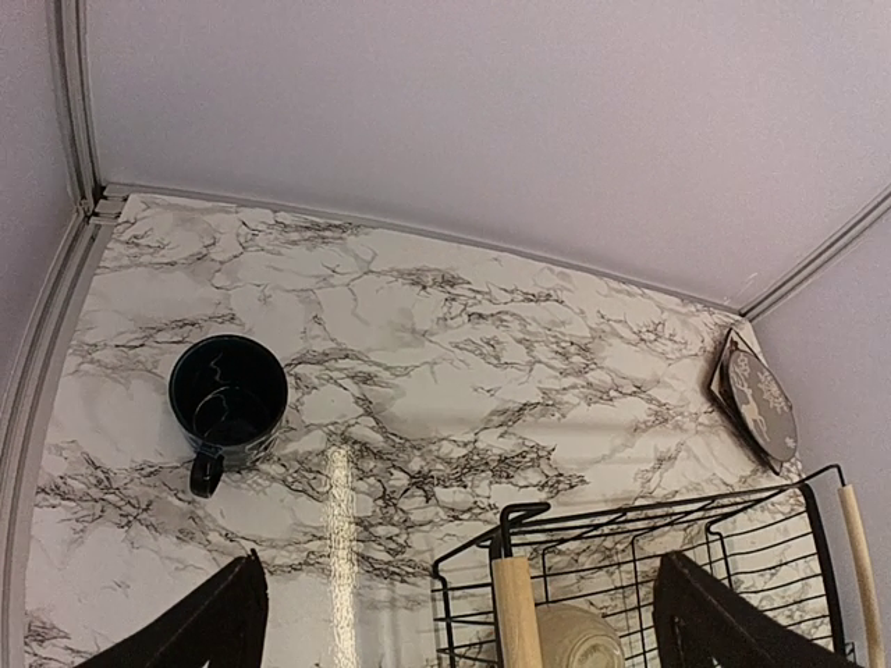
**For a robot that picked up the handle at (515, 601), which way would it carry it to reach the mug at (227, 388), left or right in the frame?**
left

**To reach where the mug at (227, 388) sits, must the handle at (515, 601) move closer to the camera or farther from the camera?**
farther

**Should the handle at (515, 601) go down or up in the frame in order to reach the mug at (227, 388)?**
up

